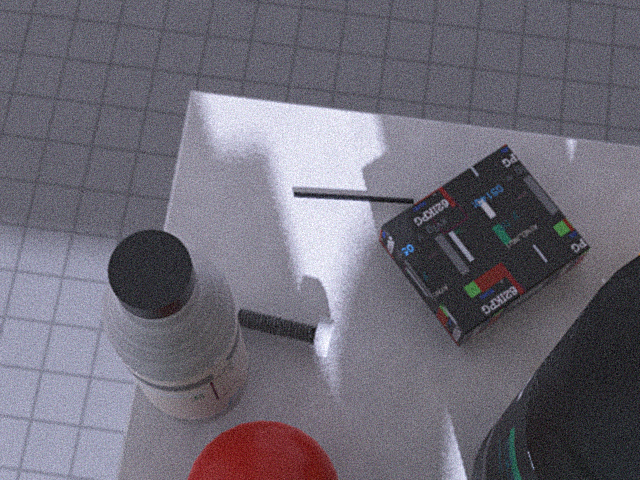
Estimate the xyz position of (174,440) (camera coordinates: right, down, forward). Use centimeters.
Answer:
(-7.0, 9.6, 55.4)

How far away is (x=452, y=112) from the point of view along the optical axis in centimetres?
139.0

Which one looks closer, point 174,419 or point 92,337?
point 174,419

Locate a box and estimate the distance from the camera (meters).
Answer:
(482, 244), 0.561 meters

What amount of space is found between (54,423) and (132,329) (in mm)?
876

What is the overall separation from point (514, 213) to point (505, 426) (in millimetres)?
142

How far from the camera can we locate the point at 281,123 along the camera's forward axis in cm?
61.0

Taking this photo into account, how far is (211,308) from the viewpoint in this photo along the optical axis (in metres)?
0.442

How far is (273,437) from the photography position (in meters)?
0.499

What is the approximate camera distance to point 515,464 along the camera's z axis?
0.425m

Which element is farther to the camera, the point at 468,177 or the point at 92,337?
the point at 92,337

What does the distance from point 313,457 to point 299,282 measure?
0.109 metres

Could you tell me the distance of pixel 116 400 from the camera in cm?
127.4

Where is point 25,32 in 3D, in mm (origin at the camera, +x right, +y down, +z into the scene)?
(-362, -255, 1426)

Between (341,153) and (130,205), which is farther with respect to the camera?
(130,205)

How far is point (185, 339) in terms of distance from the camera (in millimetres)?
438

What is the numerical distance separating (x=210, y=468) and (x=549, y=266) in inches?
7.45

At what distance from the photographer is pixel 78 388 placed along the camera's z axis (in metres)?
1.279
